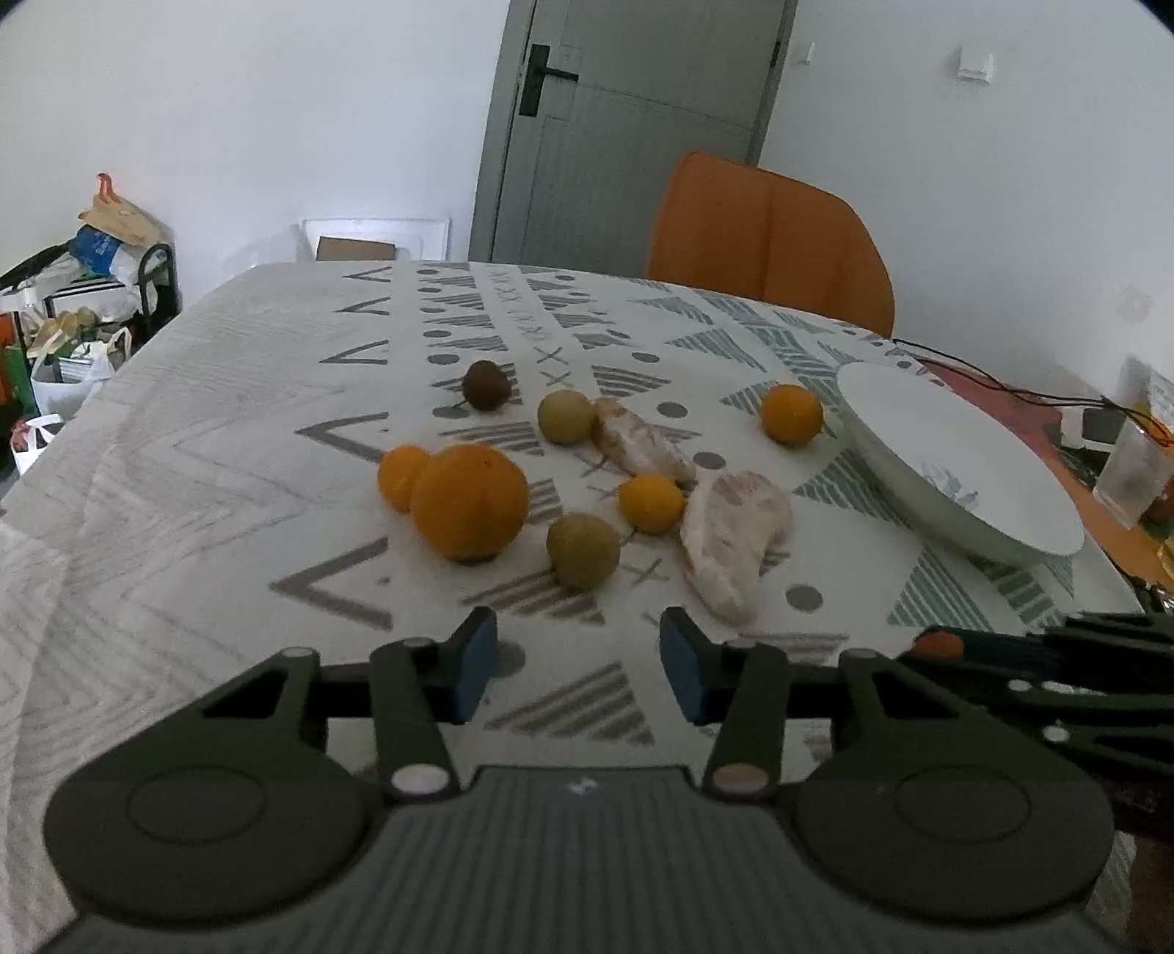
**Which is the wider of the two in real life, the yellow-green fruit at (580, 541) or the orange fruit at (470, 498)?**
The orange fruit

**Which horizontal direction in the frame leads the white plate at (947, 461) to the yellow-green fruit at (580, 541)?**
Left

**Considering the location of the orange fruit at (470, 498), what displacement along the camera's left/right, up/down and forward/back would the white plate at (947, 461) need to reach it?**
Left: 30.7 cm; down: 2.4 cm; back: 15.6 cm

**To be at the yellow-green fruit at (580, 541), must the white plate at (947, 461) go farther from the camera or closer to it?**
Closer

